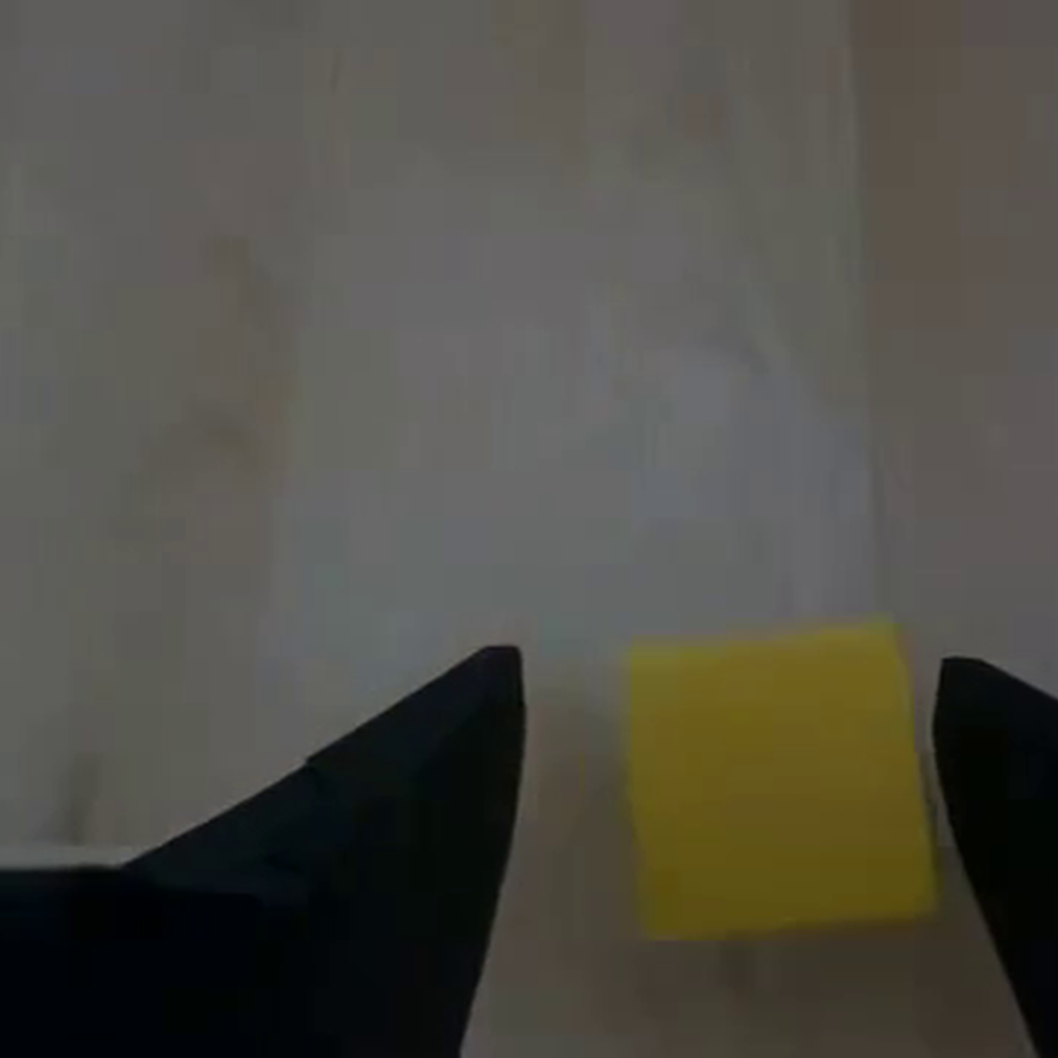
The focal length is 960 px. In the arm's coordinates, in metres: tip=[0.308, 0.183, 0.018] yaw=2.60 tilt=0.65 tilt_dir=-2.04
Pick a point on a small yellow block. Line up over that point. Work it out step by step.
Small yellow block: at (771, 753)
Where the gripper would land: (733, 694)
Gap right in the image: about 0.003 m
Gap up in the image: about -0.007 m
Image right, in the arm's axes = (cos(yaw), sin(yaw)) = (cos(2.60), sin(2.60)) = (-0.857, 0.516)
Image up, in the arm's axes = (-sin(yaw), cos(yaw)) = (-0.516, -0.857)
Move = gap right * image right + gap up * image up = 0.003 * (-0.857, 0.516) + (-0.007) * (-0.516, -0.857) = (0.001, 0.008) m
Target = tip + move = (0.308, 0.183) + (0.001, 0.008) = (0.309, 0.191) m
Distance to move = sqrt(0.001^2 + 0.008^2) = 0.008 m
Lined up to begin with (within 0.02 m)? 0.008 < 0.02, so yes
